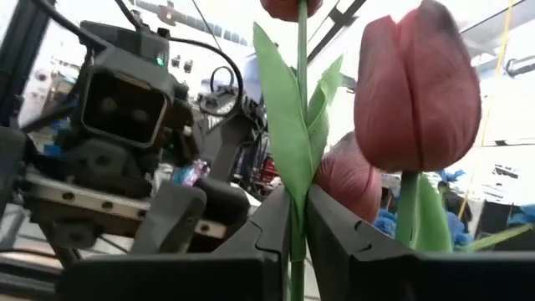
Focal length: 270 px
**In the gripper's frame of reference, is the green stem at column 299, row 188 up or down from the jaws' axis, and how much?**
Approximately 0.8 centimeters up.

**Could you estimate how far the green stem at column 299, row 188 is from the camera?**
Close to 9.9 centimeters.

